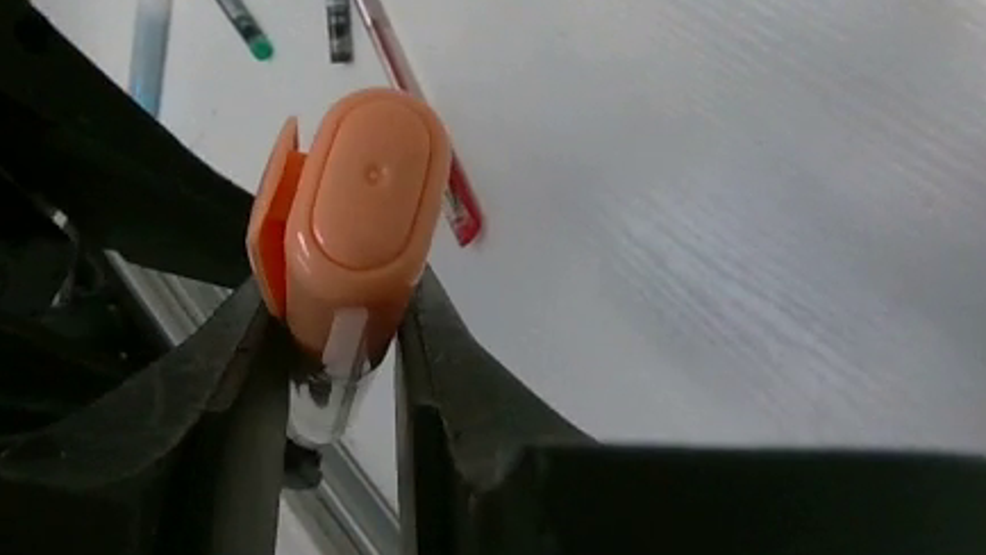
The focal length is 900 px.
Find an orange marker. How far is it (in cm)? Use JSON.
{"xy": [346, 214], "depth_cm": 10.2}
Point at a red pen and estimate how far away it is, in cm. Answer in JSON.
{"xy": [462, 210], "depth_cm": 39.1}
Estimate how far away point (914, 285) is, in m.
0.263
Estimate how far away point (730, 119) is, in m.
0.301
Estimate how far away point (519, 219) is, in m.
0.373
